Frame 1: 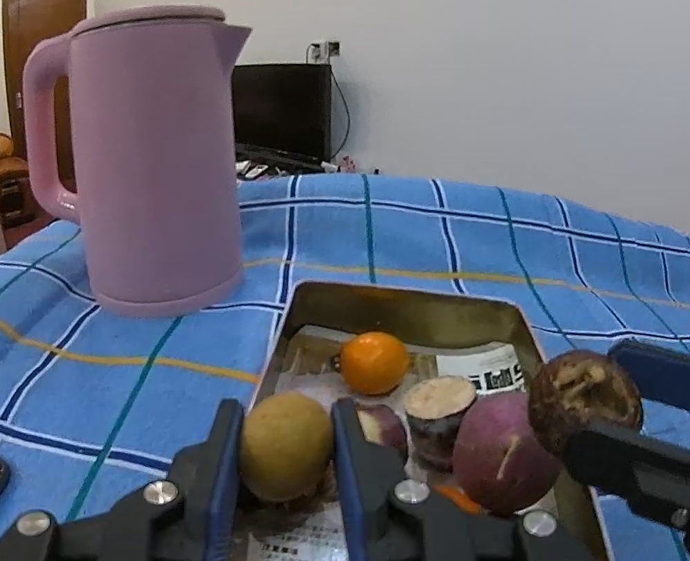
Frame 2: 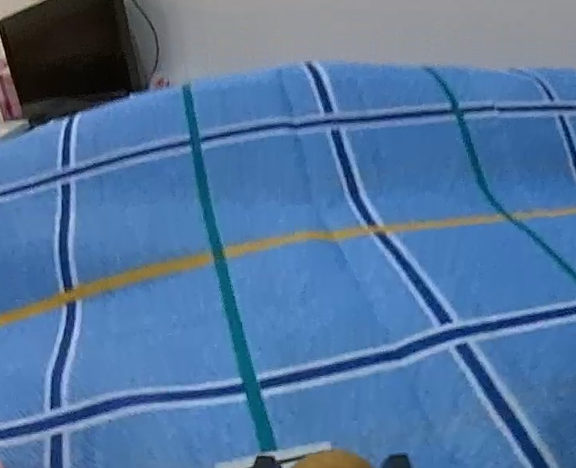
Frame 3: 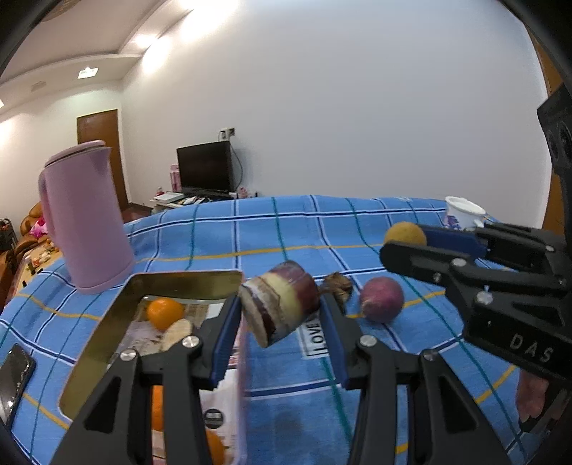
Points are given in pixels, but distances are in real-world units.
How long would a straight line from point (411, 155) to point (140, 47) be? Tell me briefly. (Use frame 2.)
Point (411, 155) and point (140, 47) sit about 159.9 cm from each other.
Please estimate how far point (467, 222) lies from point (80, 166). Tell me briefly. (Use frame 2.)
The Euclidean distance from point (467, 222) to point (80, 166) measures 21.6 cm.
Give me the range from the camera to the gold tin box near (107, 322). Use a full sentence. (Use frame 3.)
Looking through the camera, the gold tin box near (107, 322) is about 16.3 cm away.
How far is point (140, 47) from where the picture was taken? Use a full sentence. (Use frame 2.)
Relative to the camera, point (140, 47) sits at a depth of 160.9 cm.
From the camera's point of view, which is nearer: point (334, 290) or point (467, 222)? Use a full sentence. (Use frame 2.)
Looking at point (334, 290) and point (467, 222), what sits nearer the lens is point (334, 290).
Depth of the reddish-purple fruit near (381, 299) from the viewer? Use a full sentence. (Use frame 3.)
The reddish-purple fruit near (381, 299) is at a depth of 19.9 cm.
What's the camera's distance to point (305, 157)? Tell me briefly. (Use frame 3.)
Looking through the camera, point (305, 157) is about 144.8 cm away.
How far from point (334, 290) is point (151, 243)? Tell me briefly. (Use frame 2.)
The distance of point (151, 243) from point (334, 290) is about 9.7 cm.
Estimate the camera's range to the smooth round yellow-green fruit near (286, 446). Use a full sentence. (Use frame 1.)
Seen from the camera, the smooth round yellow-green fruit near (286, 446) lies at a depth of 9.8 cm.
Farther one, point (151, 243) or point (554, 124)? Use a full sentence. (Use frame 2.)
Of point (151, 243) and point (554, 124), the one farther from the camera is point (554, 124).
